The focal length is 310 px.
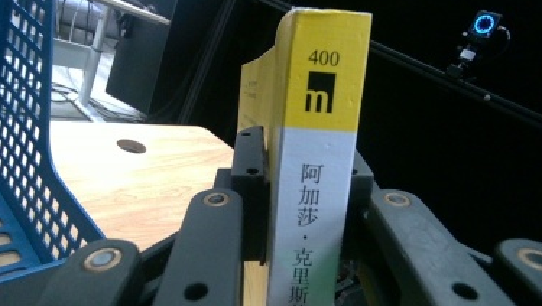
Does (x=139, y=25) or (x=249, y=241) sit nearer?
(x=249, y=241)

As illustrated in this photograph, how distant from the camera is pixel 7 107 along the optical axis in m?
0.30

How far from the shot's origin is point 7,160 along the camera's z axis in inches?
12.10

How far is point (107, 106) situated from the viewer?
209.2 centimetres

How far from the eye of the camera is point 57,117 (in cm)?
175.6

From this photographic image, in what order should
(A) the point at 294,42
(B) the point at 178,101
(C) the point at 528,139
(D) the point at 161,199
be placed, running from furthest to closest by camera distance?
1. (B) the point at 178,101
2. (C) the point at 528,139
3. (D) the point at 161,199
4. (A) the point at 294,42

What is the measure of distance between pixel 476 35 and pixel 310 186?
1280mm

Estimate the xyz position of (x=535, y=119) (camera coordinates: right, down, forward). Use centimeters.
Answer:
(86.0, -11.0, 102.0)

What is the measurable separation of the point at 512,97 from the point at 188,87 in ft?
4.87

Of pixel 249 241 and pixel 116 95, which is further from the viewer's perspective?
pixel 116 95

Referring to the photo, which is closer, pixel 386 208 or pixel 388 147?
pixel 386 208

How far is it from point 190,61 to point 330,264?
183.5cm

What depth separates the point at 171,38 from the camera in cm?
168.9

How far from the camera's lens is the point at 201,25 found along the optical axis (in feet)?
5.42

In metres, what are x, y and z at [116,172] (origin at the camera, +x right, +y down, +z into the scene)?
(-0.222, 0.028, 0.447)

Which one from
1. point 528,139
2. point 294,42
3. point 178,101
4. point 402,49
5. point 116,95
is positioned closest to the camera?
point 294,42

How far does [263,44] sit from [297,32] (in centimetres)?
158.5

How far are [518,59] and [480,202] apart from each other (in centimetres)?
50.2

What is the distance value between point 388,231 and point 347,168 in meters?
0.02

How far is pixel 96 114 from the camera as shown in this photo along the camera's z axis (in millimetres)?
1931

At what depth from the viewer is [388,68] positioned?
1.23m

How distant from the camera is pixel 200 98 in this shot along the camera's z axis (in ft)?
5.63

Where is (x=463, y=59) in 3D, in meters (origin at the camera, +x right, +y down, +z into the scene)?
(0.675, -0.328, 1.104)
